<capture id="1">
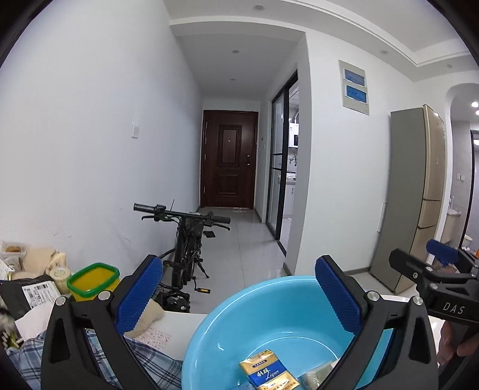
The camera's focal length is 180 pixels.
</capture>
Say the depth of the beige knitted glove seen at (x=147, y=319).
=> 0.30 m
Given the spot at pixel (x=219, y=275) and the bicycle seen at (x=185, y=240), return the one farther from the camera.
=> The spot at pixel (x=219, y=275)
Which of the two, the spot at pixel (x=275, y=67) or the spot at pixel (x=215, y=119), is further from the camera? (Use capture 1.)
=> The spot at pixel (x=215, y=119)
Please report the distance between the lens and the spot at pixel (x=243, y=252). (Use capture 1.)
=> 2.20 m
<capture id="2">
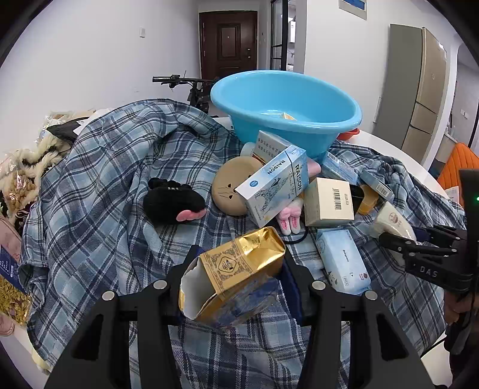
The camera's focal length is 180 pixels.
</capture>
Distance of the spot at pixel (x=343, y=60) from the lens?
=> 1.09 m
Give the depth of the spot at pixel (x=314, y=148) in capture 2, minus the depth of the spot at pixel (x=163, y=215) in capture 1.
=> -0.49 m
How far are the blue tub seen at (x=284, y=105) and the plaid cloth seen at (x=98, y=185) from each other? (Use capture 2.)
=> 0.46 m
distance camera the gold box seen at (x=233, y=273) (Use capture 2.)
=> 0.07 m
